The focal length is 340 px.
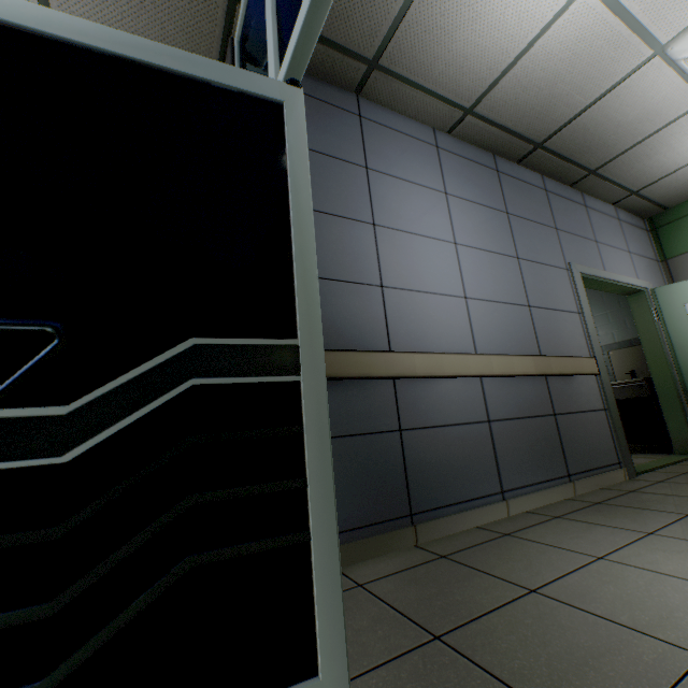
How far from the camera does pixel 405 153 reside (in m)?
2.89

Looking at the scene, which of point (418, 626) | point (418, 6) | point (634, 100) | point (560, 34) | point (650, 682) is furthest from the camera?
point (634, 100)

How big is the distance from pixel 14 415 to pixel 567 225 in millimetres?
4785

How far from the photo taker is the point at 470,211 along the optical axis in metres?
3.11

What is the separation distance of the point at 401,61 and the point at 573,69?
142 centimetres

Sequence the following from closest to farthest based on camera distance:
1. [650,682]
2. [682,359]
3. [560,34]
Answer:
[650,682] < [560,34] < [682,359]

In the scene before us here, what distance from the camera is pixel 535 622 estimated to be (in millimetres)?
1151

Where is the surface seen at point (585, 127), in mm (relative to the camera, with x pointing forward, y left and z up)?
(3324, -2332, 2093)

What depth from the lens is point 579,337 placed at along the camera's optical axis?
3.43 metres

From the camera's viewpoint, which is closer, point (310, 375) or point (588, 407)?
point (310, 375)

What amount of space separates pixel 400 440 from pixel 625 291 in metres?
4.19

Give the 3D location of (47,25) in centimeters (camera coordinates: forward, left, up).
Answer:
(101, 87, 94)

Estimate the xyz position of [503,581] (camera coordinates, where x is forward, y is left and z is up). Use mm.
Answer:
(1461, -678, -1007)

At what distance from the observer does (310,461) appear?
0.98 meters

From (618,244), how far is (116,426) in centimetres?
566

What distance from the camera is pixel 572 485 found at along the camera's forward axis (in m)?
2.77

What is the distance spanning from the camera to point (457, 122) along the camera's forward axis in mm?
3145

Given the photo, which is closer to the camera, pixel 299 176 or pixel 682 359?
pixel 299 176

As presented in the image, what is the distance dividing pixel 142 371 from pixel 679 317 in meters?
5.67

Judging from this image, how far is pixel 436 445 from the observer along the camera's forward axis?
2266 millimetres

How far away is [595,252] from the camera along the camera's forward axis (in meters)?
4.07

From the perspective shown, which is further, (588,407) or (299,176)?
(588,407)

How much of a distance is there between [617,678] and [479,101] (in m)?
3.63
